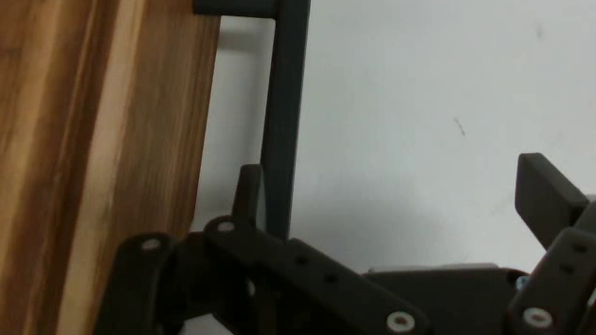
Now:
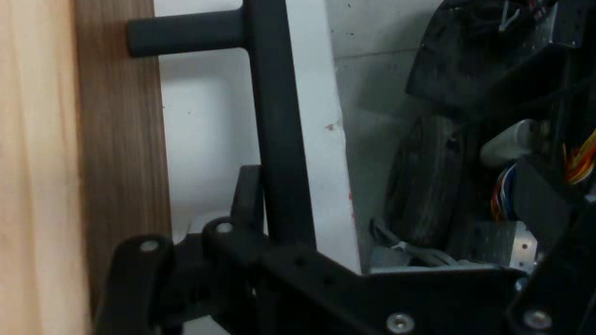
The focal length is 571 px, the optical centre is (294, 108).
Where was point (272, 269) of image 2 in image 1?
on the gripper
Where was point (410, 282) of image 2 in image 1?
on the gripper
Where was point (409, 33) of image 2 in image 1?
out of view
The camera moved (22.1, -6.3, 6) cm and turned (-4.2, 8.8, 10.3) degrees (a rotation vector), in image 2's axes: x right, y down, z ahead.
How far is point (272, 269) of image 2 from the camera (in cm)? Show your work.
Same point in image 1: it moves with the camera, so can't triangulate
Depth ≈ 11.2 cm
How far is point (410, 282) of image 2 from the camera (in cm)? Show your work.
Same point in image 1: it moves with the camera, so can't triangulate
Depth ≈ 11.5 cm
